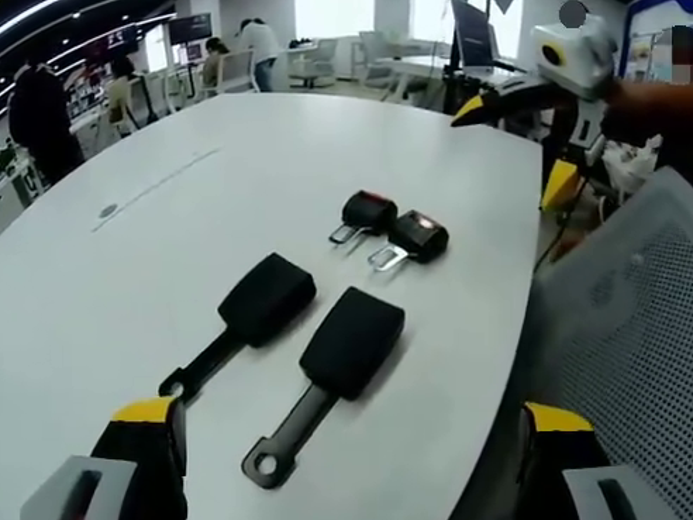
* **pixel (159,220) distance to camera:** 35.3 cm.
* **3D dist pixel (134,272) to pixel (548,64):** 50.5 cm.
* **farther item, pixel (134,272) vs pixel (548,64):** Pixel (134,272).
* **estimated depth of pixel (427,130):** 54.2 cm.
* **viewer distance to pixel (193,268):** 28.8 cm.
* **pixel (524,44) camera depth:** 258.4 cm.
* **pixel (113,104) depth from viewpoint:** 163.4 cm.
